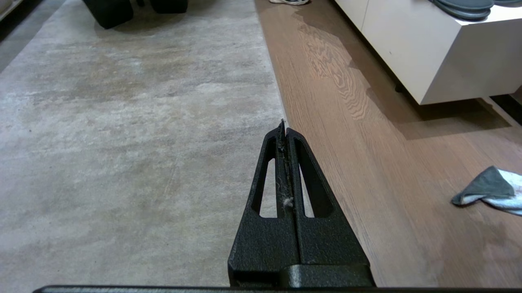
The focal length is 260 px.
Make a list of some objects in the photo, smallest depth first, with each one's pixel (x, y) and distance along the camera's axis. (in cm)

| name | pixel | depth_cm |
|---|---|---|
| white cabinet | [438, 57] | 81.7 |
| gray and white cloth | [501, 189] | 82.0 |

